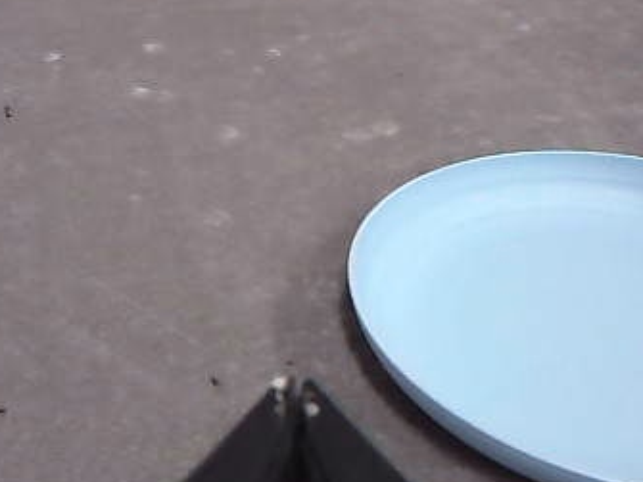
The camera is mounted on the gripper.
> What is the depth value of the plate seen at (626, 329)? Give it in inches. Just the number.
13
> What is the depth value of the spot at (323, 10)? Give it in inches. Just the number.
25
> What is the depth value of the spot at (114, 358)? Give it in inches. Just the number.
12
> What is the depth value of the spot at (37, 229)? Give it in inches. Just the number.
15
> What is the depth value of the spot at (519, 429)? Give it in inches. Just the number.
11
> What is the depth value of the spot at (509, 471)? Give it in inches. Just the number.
11
